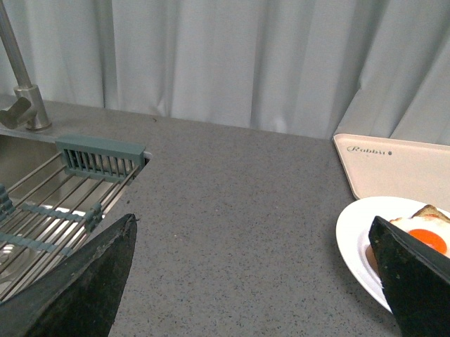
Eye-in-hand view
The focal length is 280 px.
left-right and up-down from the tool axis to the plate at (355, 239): right 0.17 m / down 0.20 m
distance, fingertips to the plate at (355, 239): 0.33 m
